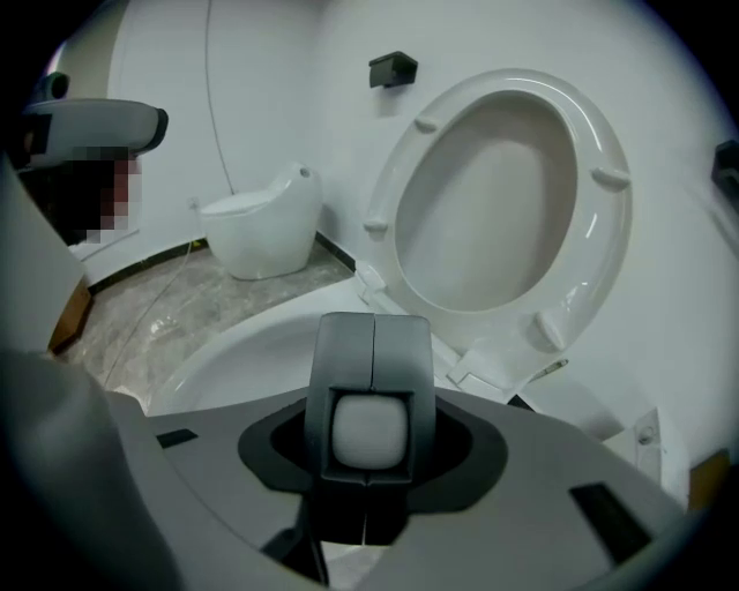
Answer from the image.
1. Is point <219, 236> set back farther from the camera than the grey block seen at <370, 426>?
Yep
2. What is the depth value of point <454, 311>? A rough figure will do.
Approximately 20 centimetres
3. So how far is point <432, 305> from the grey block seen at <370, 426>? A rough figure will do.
Approximately 18 centimetres
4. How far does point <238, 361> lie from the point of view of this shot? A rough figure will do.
Approximately 22 centimetres
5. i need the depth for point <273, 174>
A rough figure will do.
Approximately 114 centimetres
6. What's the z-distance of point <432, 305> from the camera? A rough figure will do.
Approximately 22 centimetres
